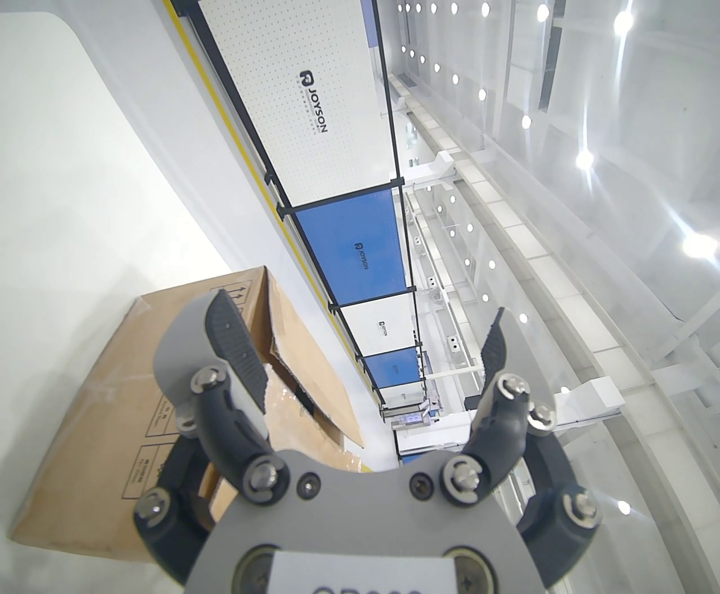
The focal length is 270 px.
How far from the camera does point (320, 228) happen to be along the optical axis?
263.1cm

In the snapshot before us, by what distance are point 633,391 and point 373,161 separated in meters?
5.81

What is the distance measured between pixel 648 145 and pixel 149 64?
560.3cm

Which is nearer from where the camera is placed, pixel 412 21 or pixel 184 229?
pixel 184 229

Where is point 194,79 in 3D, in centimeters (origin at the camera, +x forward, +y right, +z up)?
(149.5, -102.1, 129.4)

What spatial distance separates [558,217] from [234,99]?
19.950 ft

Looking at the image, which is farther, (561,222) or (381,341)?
(561,222)

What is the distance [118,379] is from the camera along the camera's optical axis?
228 mm

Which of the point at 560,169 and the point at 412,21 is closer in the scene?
the point at 560,169

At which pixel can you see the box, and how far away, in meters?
(112,393), 0.218 meters

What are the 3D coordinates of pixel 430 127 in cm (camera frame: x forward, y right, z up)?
(749.4, 181.6, 481.2)

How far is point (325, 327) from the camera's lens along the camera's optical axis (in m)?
3.12

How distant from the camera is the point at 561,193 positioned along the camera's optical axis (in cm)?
520.2

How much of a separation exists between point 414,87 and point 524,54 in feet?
12.96

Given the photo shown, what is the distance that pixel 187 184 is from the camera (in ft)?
4.32

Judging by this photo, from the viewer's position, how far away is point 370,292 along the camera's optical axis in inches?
131.58

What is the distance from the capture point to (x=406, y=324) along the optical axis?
383.1 cm

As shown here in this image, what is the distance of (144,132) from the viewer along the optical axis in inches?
42.78
